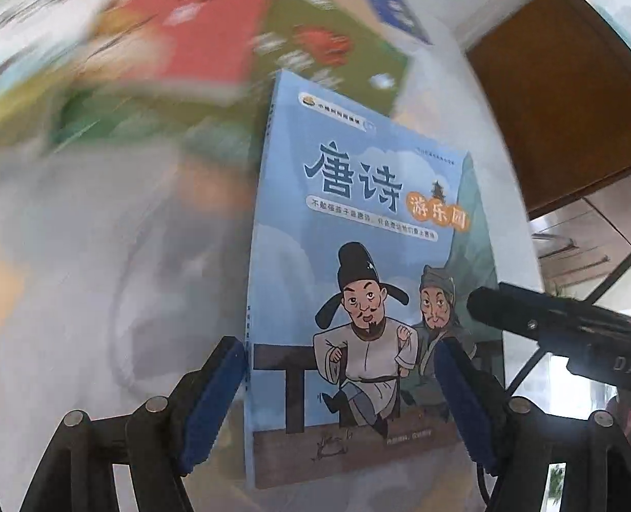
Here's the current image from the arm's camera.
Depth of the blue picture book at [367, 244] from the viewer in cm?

16.4 cm

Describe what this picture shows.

A black gripper with blue pads is positioned around an illustrated book with Chinese writing, with other blurry books lying nearby.

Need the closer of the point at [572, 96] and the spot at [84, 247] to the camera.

the spot at [84, 247]

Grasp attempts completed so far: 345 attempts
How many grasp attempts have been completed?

345 attempts

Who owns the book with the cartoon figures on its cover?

The photo can't show who owns it.

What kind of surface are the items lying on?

A pale grey or whitish tabletop

